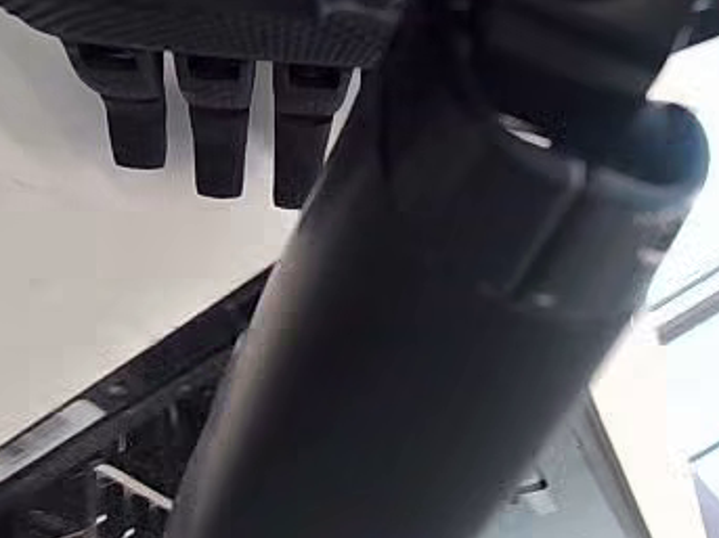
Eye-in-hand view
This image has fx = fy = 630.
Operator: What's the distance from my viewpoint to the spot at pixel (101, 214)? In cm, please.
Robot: About 16.1 cm.
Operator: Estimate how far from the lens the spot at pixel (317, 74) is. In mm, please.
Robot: 110 mm from the camera.
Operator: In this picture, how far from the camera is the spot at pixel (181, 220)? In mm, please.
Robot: Estimated at 171 mm.
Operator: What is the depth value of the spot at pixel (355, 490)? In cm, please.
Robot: Roughly 7.9 cm.
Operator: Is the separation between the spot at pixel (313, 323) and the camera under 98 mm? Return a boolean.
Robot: true
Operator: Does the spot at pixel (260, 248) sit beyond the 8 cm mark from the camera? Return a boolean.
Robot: true
